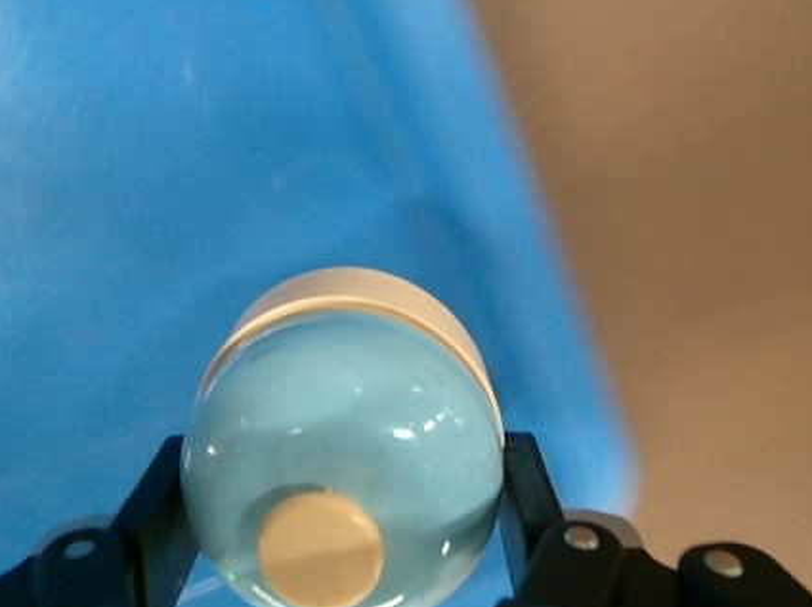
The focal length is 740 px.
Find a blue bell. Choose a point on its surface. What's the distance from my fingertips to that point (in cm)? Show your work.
Where the fingertips would meet: pixel (349, 464), depth ≈ 16.4 cm
Blue bell: pixel (341, 470), depth ≈ 11.7 cm
Ahead = object depth - fingertip depth = 11.7 - 16.4 = -4.7 cm
Right of the fingertips ≈ 0.2 cm
Down from the fingertips ≈ -1.6 cm
Total distance = √(ahead² + right² + down²) = √((-4.7)² + 0.2² + (-1.6)²) = 5.0 cm
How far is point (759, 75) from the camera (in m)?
0.193
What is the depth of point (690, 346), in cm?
21.5
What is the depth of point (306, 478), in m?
0.117
